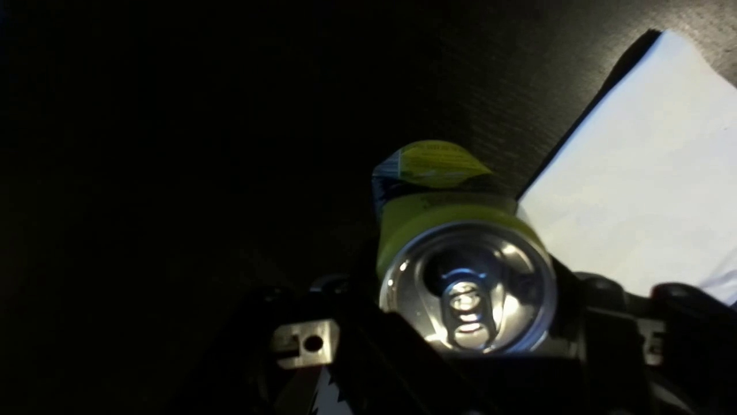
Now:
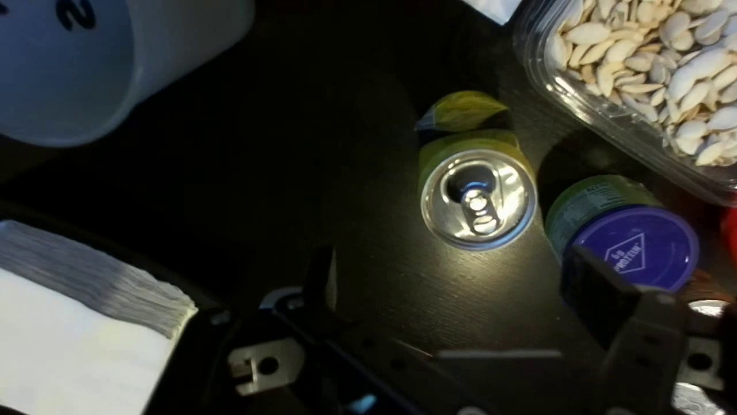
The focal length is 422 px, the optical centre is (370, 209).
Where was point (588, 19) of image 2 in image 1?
out of view
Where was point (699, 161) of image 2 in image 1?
out of view
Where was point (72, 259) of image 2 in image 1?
out of view
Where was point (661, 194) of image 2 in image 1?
out of view
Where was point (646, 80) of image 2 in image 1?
out of view
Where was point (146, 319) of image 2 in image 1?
out of view
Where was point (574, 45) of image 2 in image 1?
out of view
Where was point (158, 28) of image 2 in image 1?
out of view
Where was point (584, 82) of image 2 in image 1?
out of view
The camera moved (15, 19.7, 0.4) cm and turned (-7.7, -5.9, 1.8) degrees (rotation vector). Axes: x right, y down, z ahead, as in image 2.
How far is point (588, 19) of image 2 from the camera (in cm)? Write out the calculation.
Match in image 1: out of view, so can't triangulate
Depth: about 24.2 cm
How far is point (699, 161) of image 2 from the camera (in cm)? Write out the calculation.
Match in image 1: out of view, so can't triangulate
Depth: about 26.3 cm
